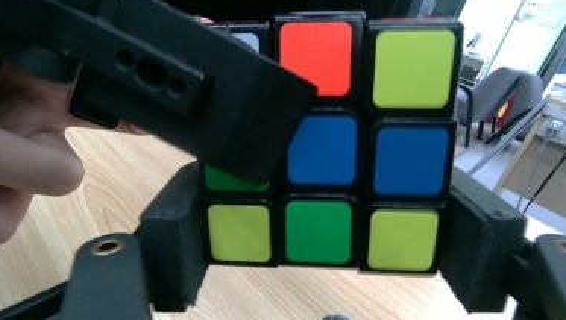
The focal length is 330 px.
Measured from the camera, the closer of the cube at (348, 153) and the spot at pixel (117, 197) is the cube at (348, 153).
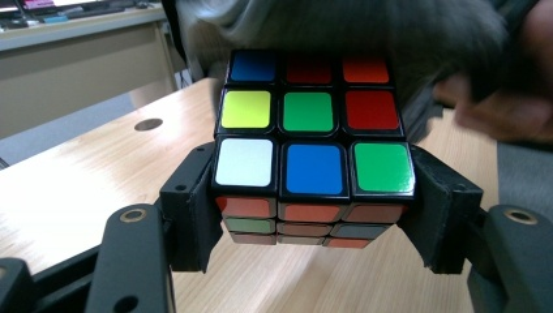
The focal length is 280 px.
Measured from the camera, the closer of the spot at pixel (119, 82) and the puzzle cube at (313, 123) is the puzzle cube at (313, 123).
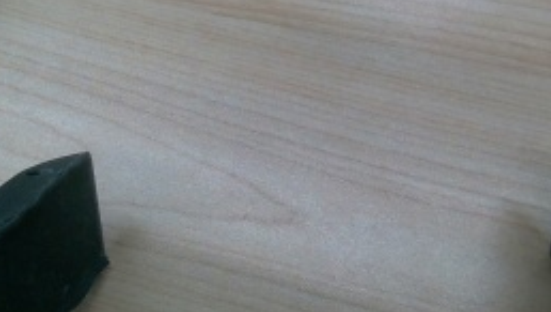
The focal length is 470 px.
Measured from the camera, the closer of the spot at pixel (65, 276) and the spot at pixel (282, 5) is the spot at pixel (65, 276).
